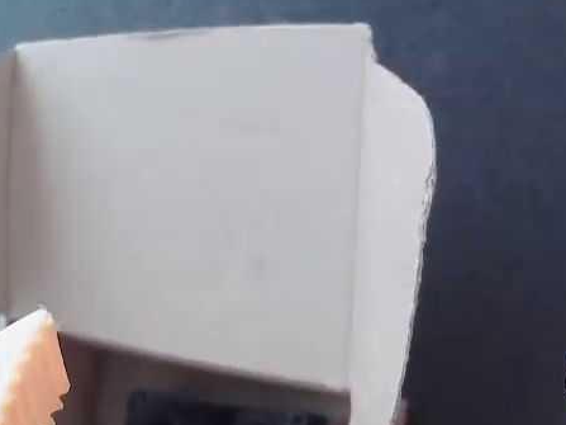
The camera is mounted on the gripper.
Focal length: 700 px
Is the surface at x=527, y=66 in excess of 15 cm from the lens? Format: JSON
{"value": true}
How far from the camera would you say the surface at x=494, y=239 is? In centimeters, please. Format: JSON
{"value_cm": 33.1}
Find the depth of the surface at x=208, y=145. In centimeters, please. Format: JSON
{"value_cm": 24.8}
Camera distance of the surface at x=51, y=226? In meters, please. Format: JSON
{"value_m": 0.276}
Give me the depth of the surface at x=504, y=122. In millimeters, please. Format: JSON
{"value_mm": 350}
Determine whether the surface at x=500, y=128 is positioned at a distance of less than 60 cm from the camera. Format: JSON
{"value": true}
